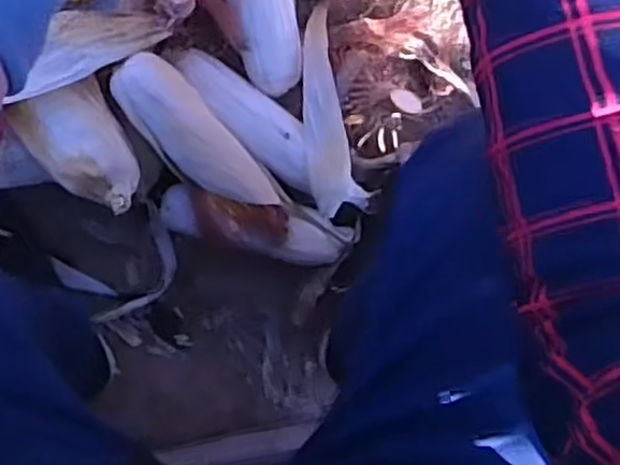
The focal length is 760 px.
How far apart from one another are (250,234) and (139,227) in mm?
115

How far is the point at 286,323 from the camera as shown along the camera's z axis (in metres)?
0.776

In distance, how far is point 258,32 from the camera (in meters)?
0.667

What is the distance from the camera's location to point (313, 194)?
27.89 inches

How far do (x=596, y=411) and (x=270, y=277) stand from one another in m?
0.494

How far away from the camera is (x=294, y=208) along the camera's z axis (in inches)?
28.04

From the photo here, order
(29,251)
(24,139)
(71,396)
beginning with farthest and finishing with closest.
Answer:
1. (29,251)
2. (24,139)
3. (71,396)

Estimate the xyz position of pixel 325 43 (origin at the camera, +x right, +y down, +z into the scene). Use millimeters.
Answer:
(14, -174, 697)

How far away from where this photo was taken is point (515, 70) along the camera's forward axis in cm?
34.0

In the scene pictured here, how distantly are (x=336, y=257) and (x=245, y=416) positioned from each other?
19.3cm

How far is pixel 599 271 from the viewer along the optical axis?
0.318m

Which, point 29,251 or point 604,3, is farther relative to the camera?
point 29,251

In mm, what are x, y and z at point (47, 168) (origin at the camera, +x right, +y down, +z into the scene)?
(-226, -56, 653)

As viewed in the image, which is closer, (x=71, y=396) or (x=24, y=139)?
(x=71, y=396)

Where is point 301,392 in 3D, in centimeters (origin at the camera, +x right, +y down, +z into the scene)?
(-0.9, 16.8, 80.0)

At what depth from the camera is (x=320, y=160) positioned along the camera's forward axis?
70.2 centimetres

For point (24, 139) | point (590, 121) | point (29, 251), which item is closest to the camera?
point (590, 121)

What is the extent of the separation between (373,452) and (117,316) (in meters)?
0.383

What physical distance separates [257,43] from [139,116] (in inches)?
4.86

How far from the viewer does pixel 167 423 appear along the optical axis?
2.531ft

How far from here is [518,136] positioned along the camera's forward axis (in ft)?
1.120

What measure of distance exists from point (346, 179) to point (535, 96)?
384 mm

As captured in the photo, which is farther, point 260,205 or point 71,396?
point 260,205
